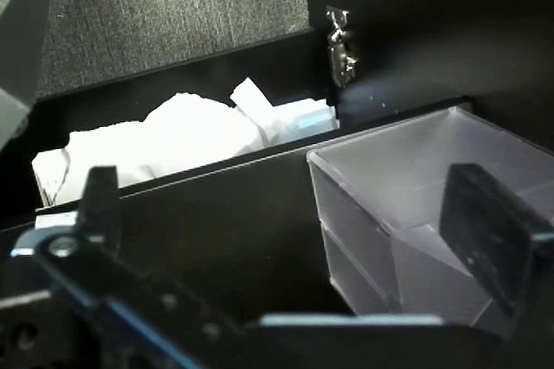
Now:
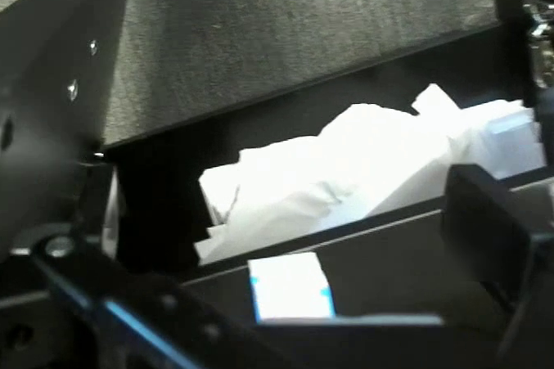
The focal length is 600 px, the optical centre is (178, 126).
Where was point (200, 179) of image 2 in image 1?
[32, 162]
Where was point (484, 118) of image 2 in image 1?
[293, 113]
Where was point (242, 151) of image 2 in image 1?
[72, 134]
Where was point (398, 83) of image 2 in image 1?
[222, 78]
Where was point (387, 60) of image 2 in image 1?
[213, 56]
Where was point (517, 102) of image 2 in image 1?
[322, 101]
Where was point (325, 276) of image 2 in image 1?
hidden
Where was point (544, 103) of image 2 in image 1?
[344, 103]
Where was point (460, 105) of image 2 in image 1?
[273, 102]
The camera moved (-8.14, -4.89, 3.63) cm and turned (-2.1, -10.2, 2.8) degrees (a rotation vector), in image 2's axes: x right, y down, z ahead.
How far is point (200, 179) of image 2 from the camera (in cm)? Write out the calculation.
Same point in image 1: (32, 162)
Lens distortion: small
Corrected for the turn = (32, 162) rotated by (2.1, 10.2, -2.8) degrees = (143, 144)
Parallax in x = 143 − 200 = -57 px
Pixels from centre = 143 − 178 = -35 px
Depth = (focal length × move right − pixels from centre × move ahead) / parallax = (600 × (-8.14) − (-35) × 3.63) / (-57) = (-4884 − (-127.05)) / (-57) = -4756.95 / (-57) = 83.5 cm
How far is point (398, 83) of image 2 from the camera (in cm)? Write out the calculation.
Same point in image 1: (222, 78)
Lens distortion: small
Corrected for the turn = (222, 78) rotated by (2.1, 10.2, -2.8) degrees = (329, 49)
Parallax in x = 329 − 398 = -69 px
Pixels from centre = 329 − 178 = 151 px
Depth = (focal length × move right − pixels from centre × move ahead) / parallax = (600 × (-8.14) − 151 × 3.63) / (-69) = (-4884 − 548.13) / (-69) = -5432.13 / (-69) = 78.7 cm
